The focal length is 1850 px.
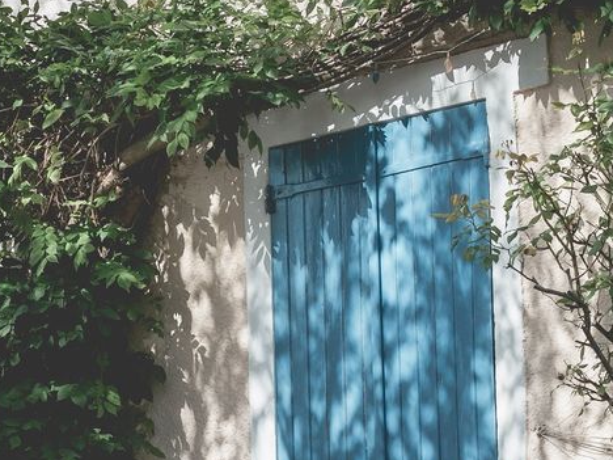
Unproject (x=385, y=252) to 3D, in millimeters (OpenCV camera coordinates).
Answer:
(344, 97, 8026)

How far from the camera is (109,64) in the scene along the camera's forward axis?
849 cm

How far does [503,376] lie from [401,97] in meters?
1.38

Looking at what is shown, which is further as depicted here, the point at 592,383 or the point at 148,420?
the point at 148,420

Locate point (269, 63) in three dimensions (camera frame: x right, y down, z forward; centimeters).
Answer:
(-16, -73, 815)

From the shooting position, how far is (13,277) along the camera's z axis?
8834 millimetres

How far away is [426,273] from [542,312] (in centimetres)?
64

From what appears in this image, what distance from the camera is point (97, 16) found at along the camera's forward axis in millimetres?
8682

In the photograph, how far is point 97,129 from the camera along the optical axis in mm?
8863

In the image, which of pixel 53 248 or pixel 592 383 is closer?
pixel 592 383

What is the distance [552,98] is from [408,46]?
0.81 meters

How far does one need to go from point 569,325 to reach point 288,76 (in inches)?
71.5

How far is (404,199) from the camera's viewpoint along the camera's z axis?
26.2 ft

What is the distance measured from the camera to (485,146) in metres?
7.71

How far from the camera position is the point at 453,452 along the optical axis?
7.61 metres

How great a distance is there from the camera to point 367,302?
8.04 meters

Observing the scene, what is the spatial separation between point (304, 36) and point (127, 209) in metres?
1.41

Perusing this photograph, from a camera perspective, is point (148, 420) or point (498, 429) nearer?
point (498, 429)

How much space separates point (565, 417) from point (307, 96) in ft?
6.66

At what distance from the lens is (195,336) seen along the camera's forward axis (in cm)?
876

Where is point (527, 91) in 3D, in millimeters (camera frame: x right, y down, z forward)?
(914, -575, 7635)
